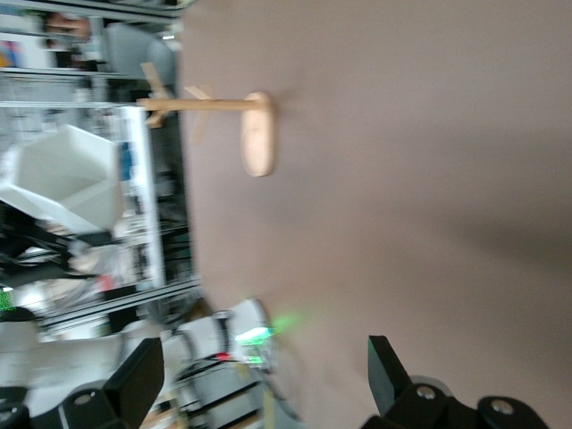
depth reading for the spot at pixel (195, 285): 182.9 centimeters
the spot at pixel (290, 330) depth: 98.0 centimeters
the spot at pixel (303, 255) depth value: 85.0 centimeters
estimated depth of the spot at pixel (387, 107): 55.5 centimeters
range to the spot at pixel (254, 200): 103.9 centimeters
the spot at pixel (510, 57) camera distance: 39.1 centimeters
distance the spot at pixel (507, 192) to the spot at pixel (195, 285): 165.0 centimeters
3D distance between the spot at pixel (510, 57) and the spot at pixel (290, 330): 81.5 centimeters
